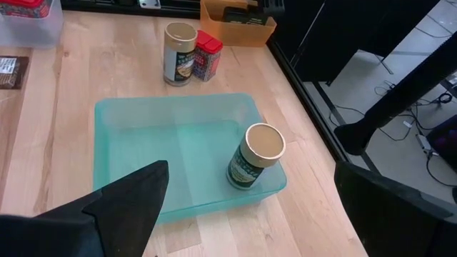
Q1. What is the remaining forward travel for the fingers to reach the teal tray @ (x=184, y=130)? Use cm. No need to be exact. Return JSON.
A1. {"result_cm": 30}

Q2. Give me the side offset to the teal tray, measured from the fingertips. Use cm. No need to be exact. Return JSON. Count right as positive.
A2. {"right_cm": -9}

